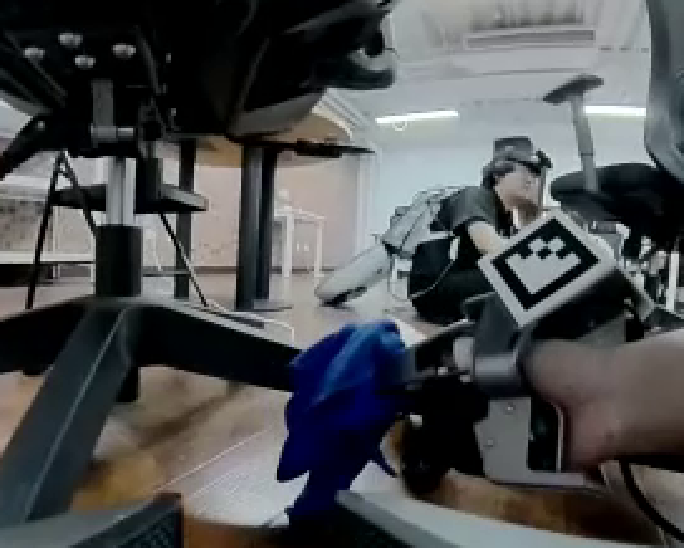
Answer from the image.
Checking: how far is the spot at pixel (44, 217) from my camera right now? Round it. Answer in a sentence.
Measured from the camera, the spot at pixel (44, 217) is 89 centimetres away.

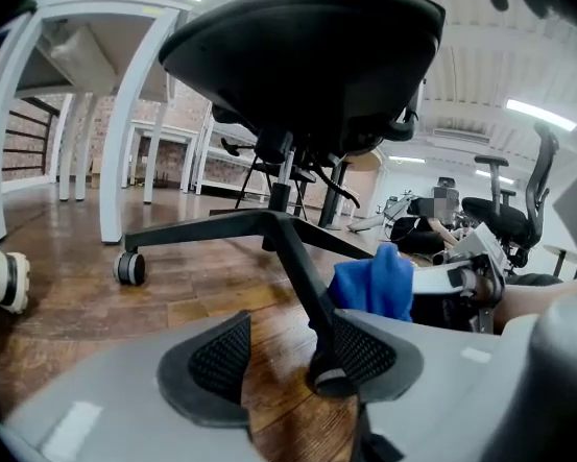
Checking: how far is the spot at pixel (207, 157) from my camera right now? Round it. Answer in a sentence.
Measured from the camera, the spot at pixel (207, 157) is 224 centimetres away.

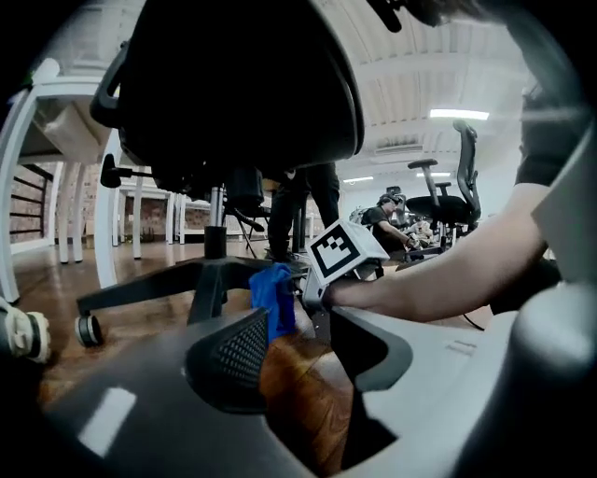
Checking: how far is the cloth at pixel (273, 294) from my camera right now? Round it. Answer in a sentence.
Measured from the camera, the cloth at pixel (273, 294) is 24 centimetres away.

